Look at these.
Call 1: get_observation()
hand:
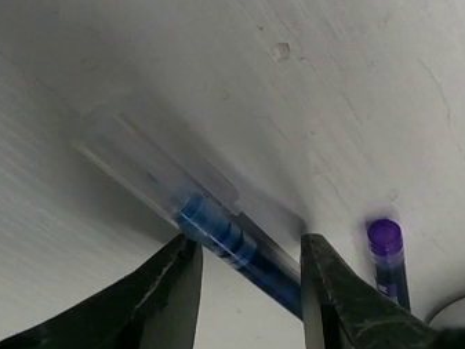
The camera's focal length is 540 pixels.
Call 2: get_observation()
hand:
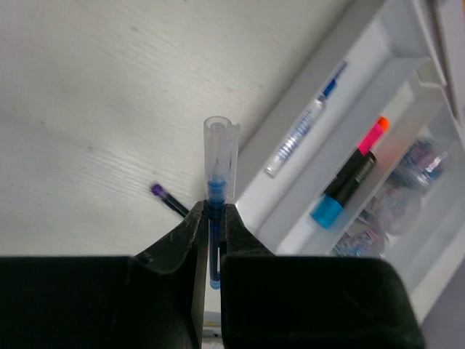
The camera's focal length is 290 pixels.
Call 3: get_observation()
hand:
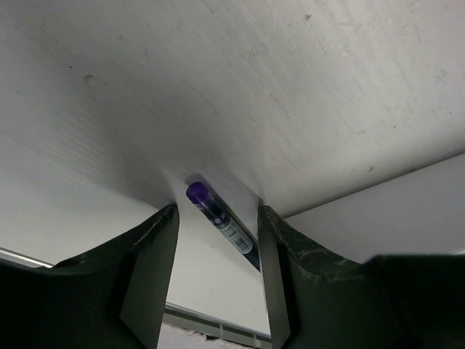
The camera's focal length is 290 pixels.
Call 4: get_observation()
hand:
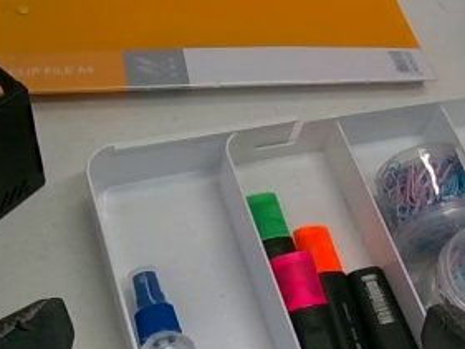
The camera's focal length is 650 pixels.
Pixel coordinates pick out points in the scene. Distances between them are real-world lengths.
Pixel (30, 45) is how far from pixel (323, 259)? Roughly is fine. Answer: 244 millimetres
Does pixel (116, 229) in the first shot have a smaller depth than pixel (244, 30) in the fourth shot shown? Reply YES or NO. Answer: YES
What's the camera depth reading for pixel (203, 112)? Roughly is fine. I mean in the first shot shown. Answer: 121 millimetres
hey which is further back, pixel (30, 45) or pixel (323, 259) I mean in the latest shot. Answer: pixel (30, 45)
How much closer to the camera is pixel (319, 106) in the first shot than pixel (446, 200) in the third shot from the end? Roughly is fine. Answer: 317 millimetres
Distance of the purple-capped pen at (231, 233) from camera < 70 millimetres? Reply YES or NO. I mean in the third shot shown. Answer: NO
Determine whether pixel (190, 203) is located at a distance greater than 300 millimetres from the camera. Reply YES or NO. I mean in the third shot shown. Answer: NO
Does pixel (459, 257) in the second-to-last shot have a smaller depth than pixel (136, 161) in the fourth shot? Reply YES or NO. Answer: YES
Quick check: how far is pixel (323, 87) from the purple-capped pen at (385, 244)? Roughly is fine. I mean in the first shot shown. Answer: 52 millimetres
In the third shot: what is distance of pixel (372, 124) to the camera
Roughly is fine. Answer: 116 millimetres
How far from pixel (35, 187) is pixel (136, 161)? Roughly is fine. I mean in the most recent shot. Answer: 64 millimetres
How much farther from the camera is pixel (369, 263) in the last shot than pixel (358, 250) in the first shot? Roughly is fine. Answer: 246 millimetres
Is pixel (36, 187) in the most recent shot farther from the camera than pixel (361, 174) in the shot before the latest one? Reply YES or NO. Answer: YES
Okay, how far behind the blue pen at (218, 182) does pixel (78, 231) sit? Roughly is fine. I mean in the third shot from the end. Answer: 106 millimetres
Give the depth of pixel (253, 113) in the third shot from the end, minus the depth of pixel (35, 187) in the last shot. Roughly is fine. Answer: -134 millimetres
